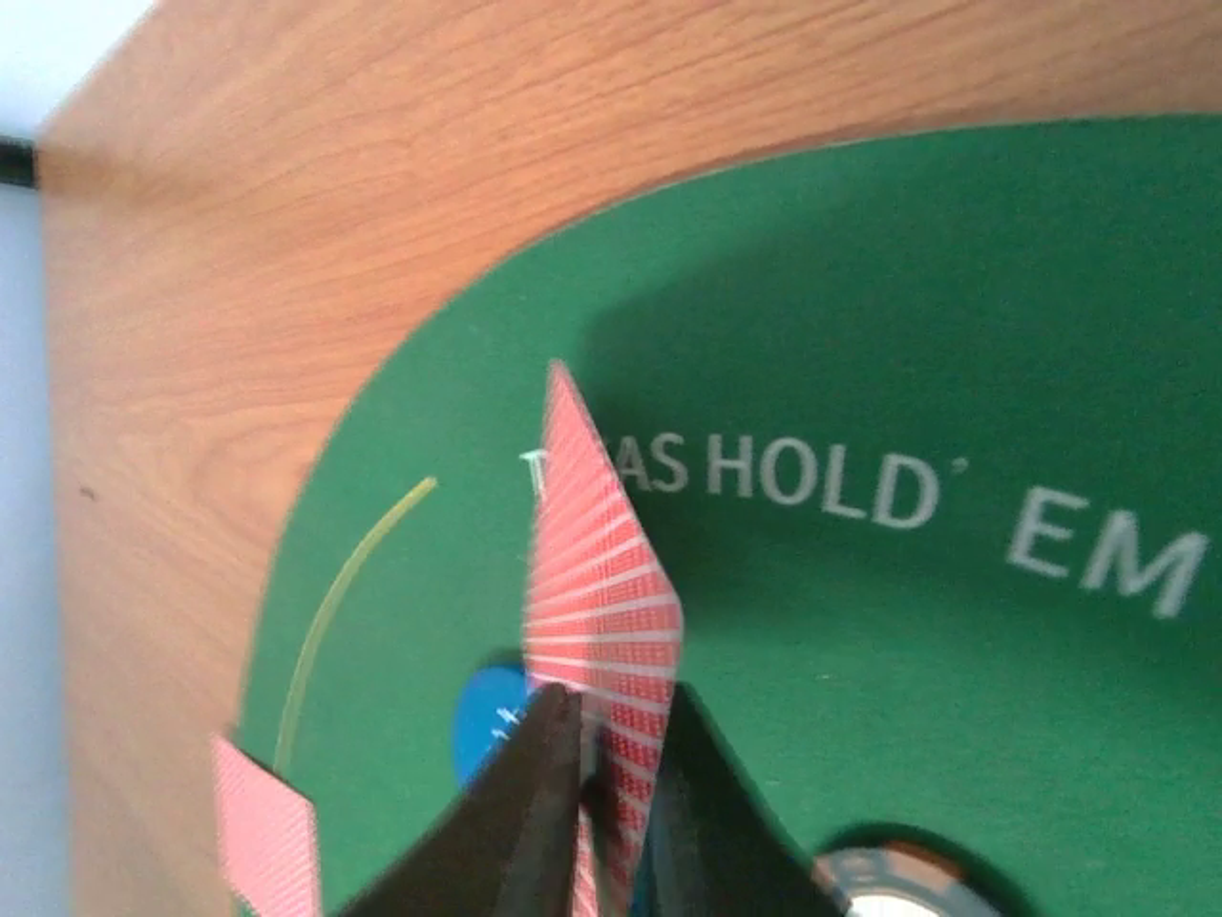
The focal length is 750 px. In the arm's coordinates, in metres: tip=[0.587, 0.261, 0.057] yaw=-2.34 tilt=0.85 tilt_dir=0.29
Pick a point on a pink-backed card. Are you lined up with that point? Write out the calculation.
Pink-backed card: pixel (604, 616)
Going straight down, the gripper lands at: (776, 657)
Offset right in the image ≈ -0.010 m
Offset up in the image ≈ 0.009 m
Image right, in the arm's axes = (cos(yaw), sin(yaw)) = (cos(-2.34), sin(-2.34)) = (-0.696, -0.718)
Image up, in the arm's axes = (-sin(yaw), cos(yaw)) = (0.718, -0.696)
Move = offset right × image right + offset up × image up = -0.010 × (-0.696, -0.718) + 0.009 × (0.718, -0.696) = (0.013, 0.001) m
Goal = tip + move = (0.587, 0.261) + (0.013, 0.001) = (0.600, 0.262) m
Distance to move = √(0.013² + 0.001²) = 0.013 m
Lined up (within 0.02 m)? 0.013 < 0.02, so yes
